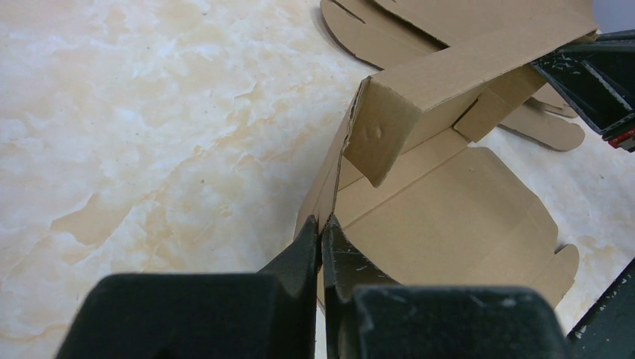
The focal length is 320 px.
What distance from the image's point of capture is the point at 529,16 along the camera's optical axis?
1.566 feet

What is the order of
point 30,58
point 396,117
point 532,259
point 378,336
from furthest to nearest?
point 532,259 → point 30,58 → point 396,117 → point 378,336

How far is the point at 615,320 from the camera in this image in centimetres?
29.9

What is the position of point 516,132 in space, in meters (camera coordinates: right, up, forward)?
(0.222, 0.055, 0.369)

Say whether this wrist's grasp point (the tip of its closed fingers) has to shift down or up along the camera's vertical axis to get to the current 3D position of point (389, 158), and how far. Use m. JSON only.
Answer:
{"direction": "up", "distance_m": 0.029}

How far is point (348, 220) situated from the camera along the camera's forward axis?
25.3cm

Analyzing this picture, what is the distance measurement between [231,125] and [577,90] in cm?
26.5

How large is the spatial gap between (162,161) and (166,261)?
0.070 m

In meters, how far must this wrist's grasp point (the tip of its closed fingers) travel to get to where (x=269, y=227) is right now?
0.092

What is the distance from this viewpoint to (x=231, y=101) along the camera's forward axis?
0.263 m

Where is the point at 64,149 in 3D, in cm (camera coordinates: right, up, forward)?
(-16.9, 2.0, 20.8)

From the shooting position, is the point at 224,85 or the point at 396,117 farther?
the point at 224,85

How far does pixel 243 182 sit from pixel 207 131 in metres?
0.049

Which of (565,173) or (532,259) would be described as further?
(565,173)

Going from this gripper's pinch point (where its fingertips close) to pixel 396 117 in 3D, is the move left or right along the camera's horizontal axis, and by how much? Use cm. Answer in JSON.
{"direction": "right", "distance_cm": 3.2}

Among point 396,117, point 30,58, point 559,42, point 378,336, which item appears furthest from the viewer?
point 30,58

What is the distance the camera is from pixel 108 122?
22.4cm

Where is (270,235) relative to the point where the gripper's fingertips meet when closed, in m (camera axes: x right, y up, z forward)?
(-0.037, -0.020, 0.081)

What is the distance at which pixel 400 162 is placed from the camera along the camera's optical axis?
11.38 inches

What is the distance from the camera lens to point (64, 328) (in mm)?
173

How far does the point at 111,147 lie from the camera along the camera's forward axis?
218 millimetres

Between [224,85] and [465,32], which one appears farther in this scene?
[465,32]

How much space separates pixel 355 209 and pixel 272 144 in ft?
0.274

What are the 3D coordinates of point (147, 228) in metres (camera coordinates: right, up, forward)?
(-0.112, -0.031, 0.206)

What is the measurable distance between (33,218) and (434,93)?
0.233m

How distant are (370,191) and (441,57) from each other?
13.0 centimetres

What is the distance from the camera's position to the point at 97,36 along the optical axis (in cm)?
24.7
